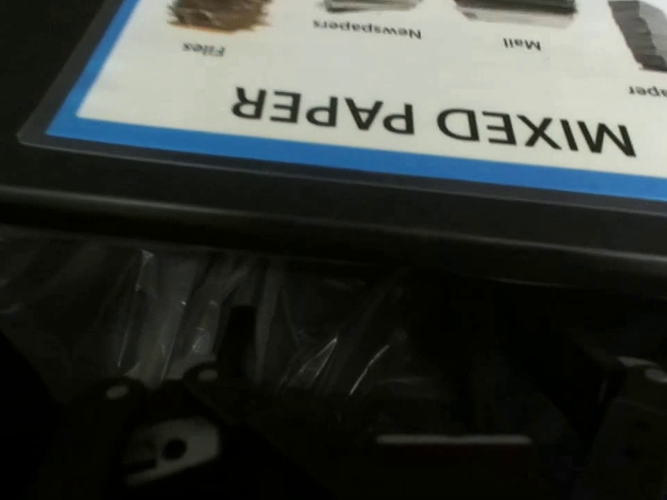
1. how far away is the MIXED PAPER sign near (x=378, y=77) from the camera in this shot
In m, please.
about 0.220 meters
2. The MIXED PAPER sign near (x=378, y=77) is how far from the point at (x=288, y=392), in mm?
about 335 millimeters
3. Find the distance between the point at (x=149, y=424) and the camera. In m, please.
about 0.105 meters
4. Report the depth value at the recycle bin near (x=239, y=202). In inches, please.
about 6.7 inches
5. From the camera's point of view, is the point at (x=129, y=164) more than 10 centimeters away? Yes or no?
yes
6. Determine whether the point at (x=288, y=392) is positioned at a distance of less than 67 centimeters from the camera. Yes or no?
yes
